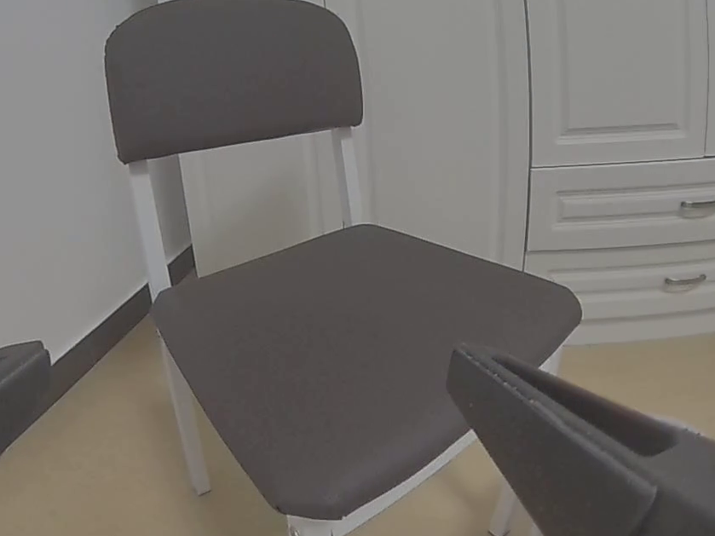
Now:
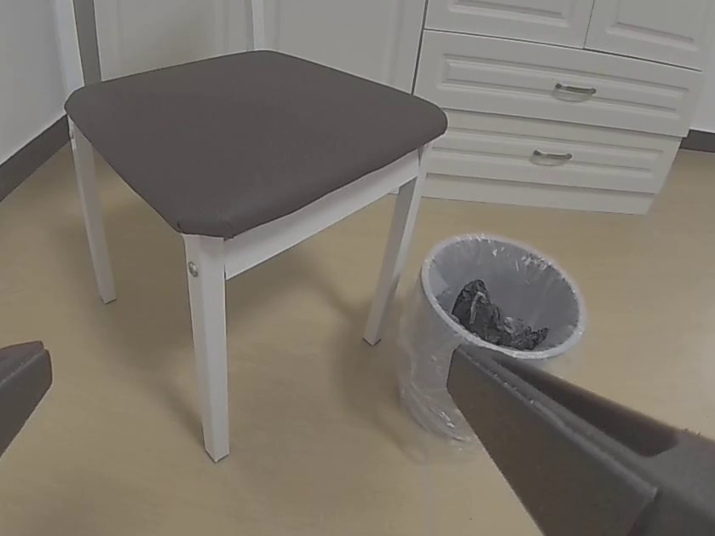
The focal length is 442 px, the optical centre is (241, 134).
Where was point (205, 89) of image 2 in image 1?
[303, 292]
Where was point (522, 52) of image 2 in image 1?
[641, 175]
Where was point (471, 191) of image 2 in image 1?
[600, 333]
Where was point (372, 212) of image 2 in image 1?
hidden
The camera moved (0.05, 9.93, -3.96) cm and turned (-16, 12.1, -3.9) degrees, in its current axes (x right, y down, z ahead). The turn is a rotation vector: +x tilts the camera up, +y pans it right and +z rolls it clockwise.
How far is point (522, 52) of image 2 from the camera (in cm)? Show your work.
In image 1: (641, 175)
Lens distortion: too large to triangulate
Depth ≈ 89.2 cm
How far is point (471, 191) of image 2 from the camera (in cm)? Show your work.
In image 1: (600, 333)
Lens distortion: too large to triangulate
Depth ≈ 108.5 cm
